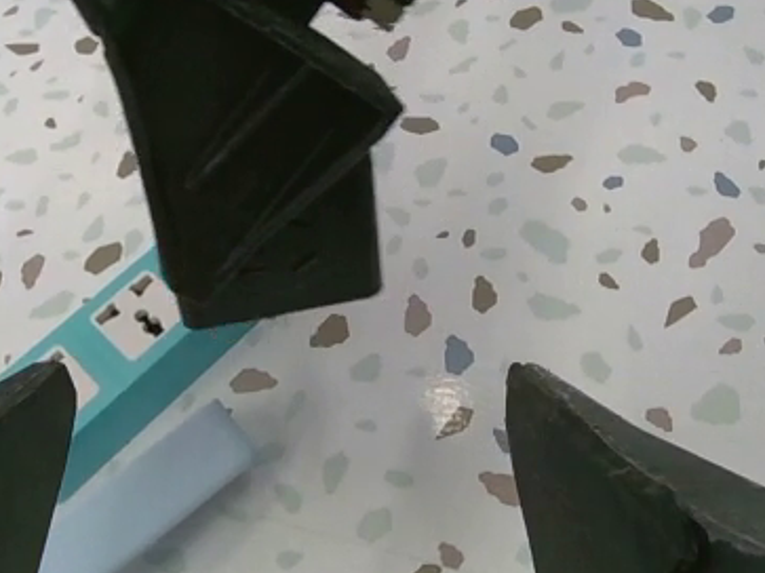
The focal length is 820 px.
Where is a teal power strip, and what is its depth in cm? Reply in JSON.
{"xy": [129, 352], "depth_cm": 34.0}
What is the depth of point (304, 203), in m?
0.204
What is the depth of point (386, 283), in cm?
37.5
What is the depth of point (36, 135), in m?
0.475
